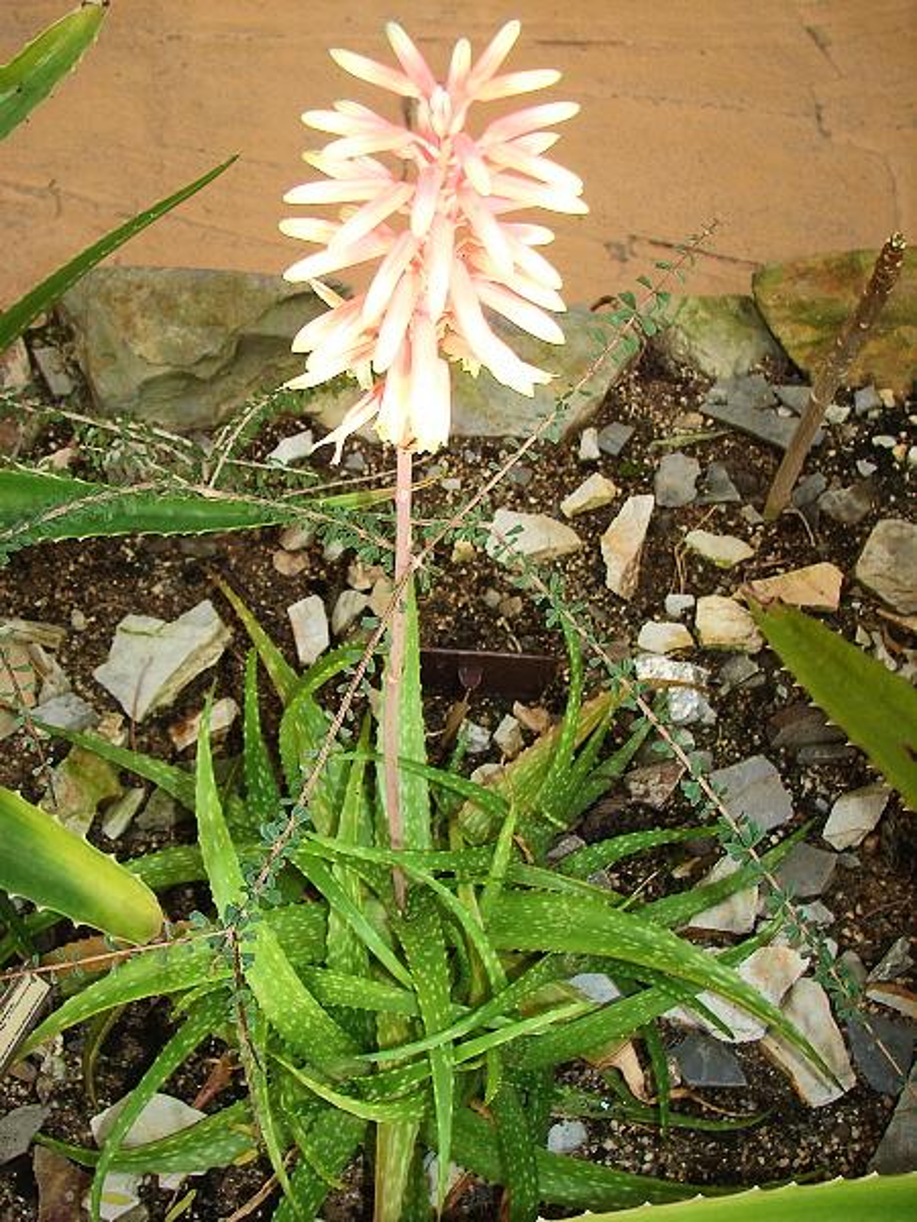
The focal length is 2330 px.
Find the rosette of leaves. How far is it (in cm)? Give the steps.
Position in the image: (400, 974)
Endpoints: (33, 919), (761, 943)
Apparent size = sqrt((761 - 33)**2 + (943 - 919)**2) = 728 px
Real size ~ 34.7 cm
Distance = focal length * real size / apparent size = 2330 * 34.7 / 728 = 111.1 cm
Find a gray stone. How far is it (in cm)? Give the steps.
Position in the image: (186, 341)
Endpoints: (76, 339), (355, 387)
Apparent size = sqrt((355 - 76)**2 + (387 - 339)**2) = 283 px
Real size ~ 17.0 cm
Distance = focal length * real size / apparent size = 2330 * 17.0 / 283 = 140.0 cm
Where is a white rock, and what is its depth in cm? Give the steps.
Position in the image: (159, 656)
Endpoints: (106, 691), (221, 620)
Apparent size = sqrt((221 - 106)**2 + (691 - 620)**2) = 135 px
Real size ~ 7.5 cm
Distance = focal length * real size / apparent size = 2330 * 7.5 / 135 = 129.4 cm
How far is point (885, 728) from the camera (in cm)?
104.7
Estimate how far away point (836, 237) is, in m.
1.496
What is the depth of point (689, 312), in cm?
142.0
